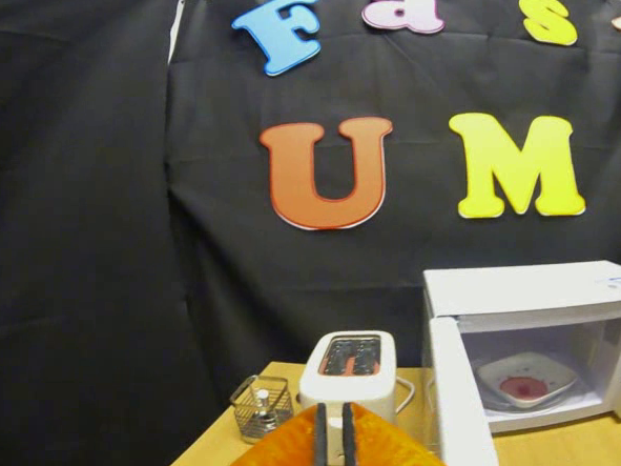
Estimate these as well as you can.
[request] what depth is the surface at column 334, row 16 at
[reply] 0.738 metres
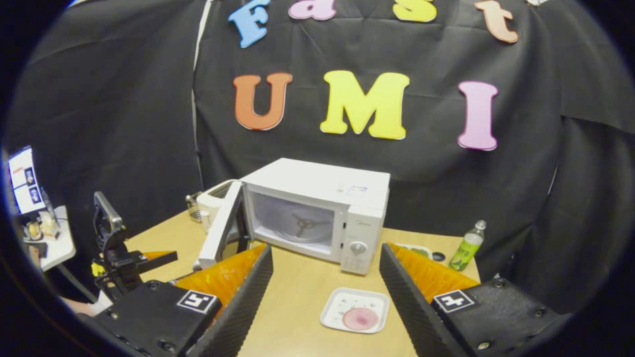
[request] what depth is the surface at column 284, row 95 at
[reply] 0.849 metres
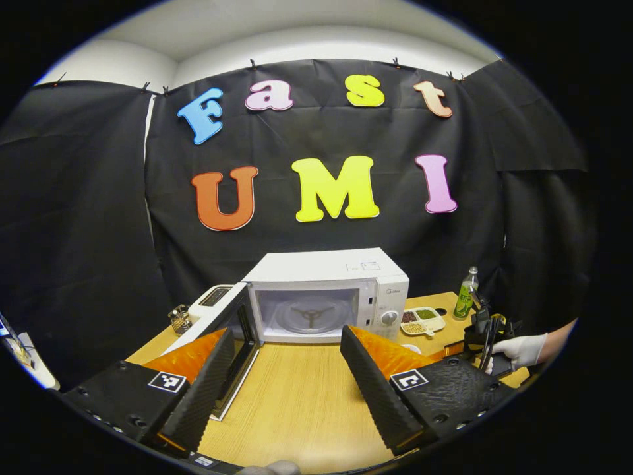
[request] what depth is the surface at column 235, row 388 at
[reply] 0.318 metres
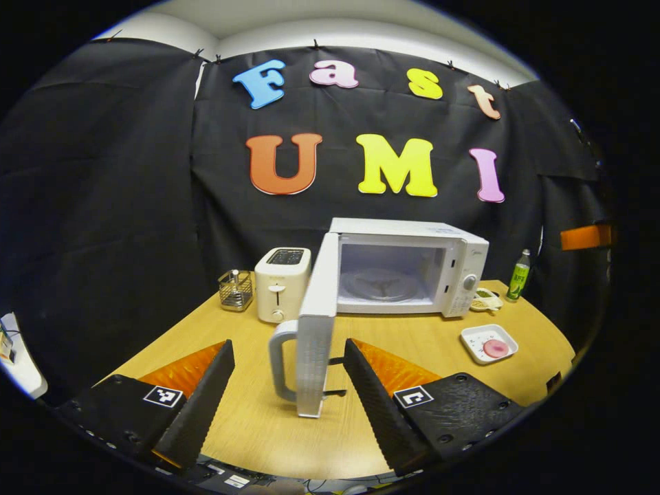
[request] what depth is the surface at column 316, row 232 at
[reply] 0.842 metres
